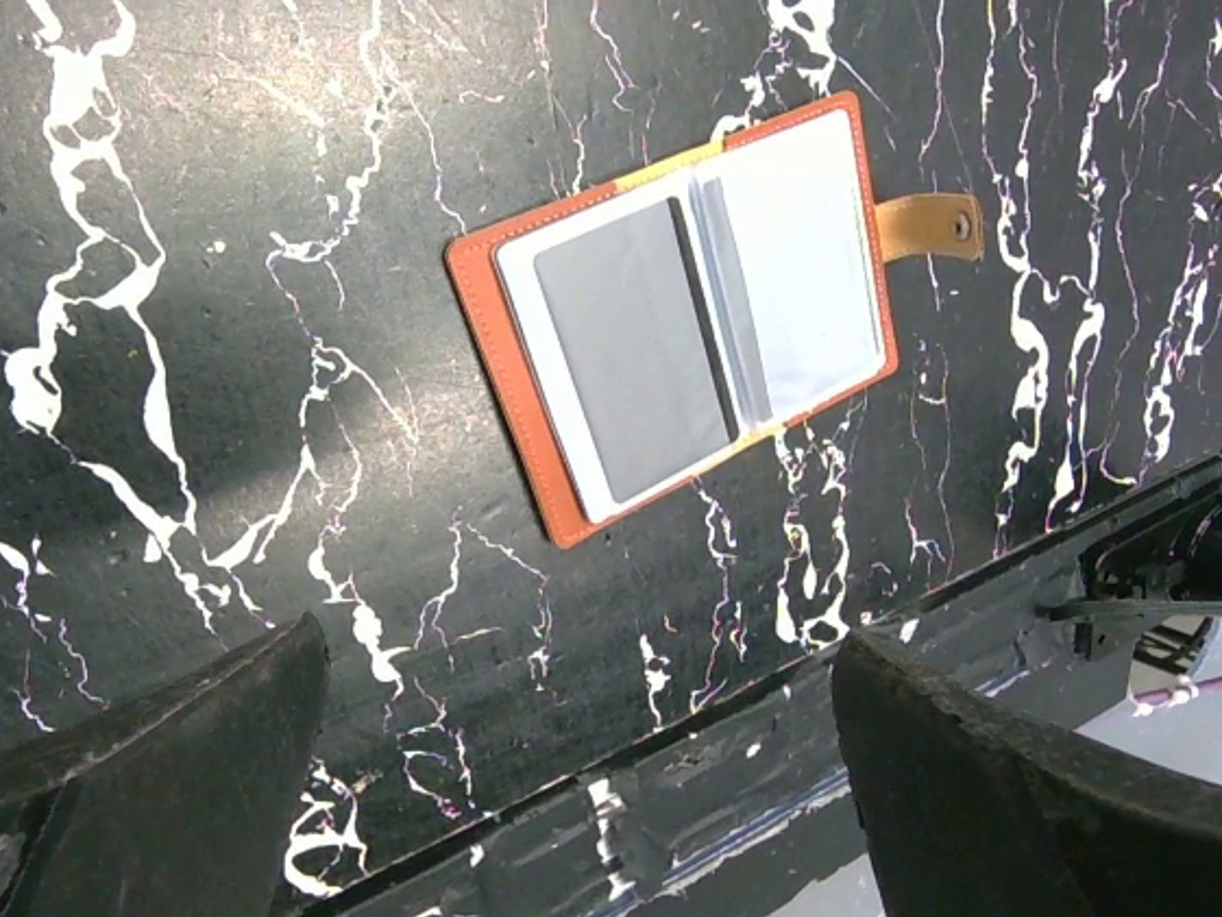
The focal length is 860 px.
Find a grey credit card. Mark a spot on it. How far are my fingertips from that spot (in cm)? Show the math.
Where the fingertips would meet: at (574, 637), depth ≈ 14.9 cm
Grey credit card: at (617, 284), depth ≈ 26.4 cm
Forward = object depth − fingertip depth = 26.4 − 14.9 = 11.5 cm
Right of the fingertips ≈ 1.2 cm
Down from the fingertips ≈ -9.4 cm
Straight-line distance = √(forward² + right² + down²) = √(11.5² + 1.2² + (-9.4)²) = 14.9 cm
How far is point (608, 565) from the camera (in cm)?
30.5
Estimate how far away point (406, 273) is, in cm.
24.2
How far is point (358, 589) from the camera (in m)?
0.263
